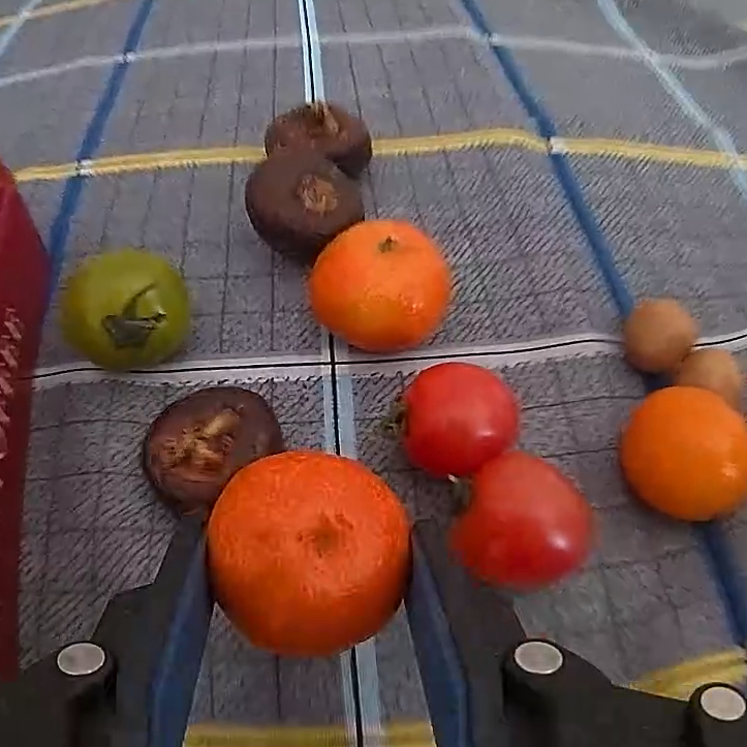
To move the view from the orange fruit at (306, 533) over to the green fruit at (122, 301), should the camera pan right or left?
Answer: left
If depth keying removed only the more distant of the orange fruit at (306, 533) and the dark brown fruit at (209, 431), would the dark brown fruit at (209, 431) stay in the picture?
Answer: no
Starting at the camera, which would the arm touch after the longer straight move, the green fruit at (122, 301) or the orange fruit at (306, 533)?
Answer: the green fruit
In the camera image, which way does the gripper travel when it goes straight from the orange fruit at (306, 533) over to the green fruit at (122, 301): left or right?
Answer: left
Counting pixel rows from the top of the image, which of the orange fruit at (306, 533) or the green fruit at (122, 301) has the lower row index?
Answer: the green fruit
